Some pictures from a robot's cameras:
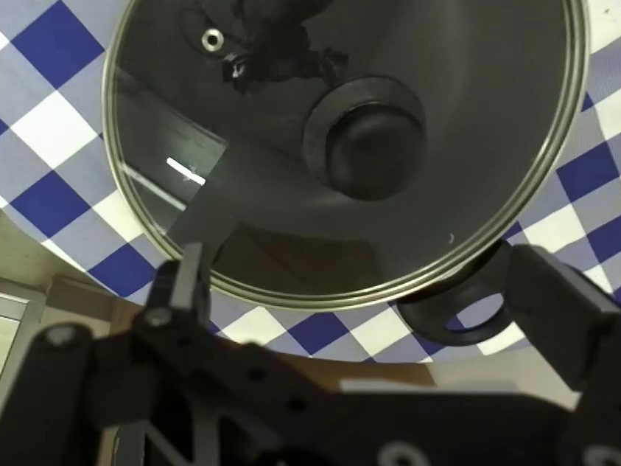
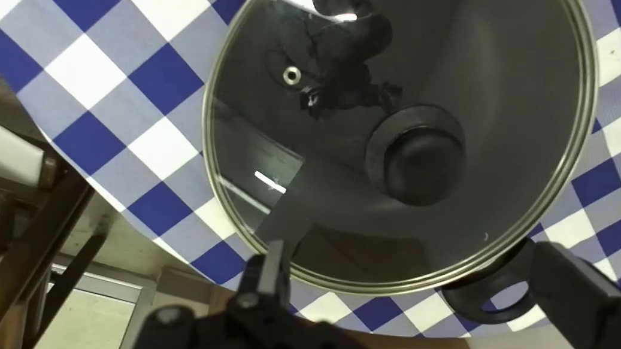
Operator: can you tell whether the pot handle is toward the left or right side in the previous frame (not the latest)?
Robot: right
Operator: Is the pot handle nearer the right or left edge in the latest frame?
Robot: right
